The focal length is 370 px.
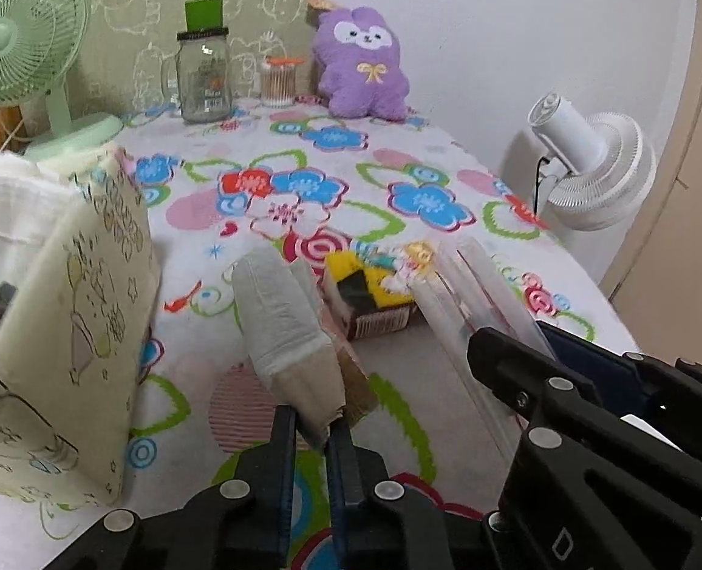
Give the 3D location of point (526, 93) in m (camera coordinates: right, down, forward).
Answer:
(0.400, -0.430, 0.688)

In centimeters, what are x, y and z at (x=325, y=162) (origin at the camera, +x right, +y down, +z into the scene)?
(-2.4, -12.9, 37.8)

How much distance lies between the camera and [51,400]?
0.262 ft

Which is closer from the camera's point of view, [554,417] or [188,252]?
[554,417]

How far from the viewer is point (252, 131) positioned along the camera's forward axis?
440 mm

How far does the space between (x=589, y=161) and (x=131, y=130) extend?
803 mm

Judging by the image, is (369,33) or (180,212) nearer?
(180,212)

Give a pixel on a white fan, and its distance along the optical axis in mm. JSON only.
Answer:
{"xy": [593, 169], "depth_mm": 600}

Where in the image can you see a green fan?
(16, 36)

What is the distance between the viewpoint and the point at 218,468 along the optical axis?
0.14m

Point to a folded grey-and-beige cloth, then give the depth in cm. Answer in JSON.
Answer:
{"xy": [284, 321], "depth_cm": 13.4}

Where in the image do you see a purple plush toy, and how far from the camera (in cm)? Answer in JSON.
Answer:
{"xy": [363, 63], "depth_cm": 47.8}

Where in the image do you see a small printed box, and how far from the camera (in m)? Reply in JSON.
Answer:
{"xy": [374, 290], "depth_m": 0.203}

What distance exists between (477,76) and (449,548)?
79.7 cm

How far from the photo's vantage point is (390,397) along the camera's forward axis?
0.18m

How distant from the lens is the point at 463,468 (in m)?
0.15

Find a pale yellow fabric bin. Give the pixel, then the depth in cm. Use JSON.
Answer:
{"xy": [16, 358], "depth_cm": 6.6}

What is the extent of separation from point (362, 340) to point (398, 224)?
127mm

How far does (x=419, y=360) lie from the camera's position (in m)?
0.20

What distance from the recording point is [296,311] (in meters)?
0.14

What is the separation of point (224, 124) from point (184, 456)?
0.45 m

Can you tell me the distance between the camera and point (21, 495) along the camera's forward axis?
0.09m

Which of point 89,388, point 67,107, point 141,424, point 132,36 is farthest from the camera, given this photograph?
point 132,36
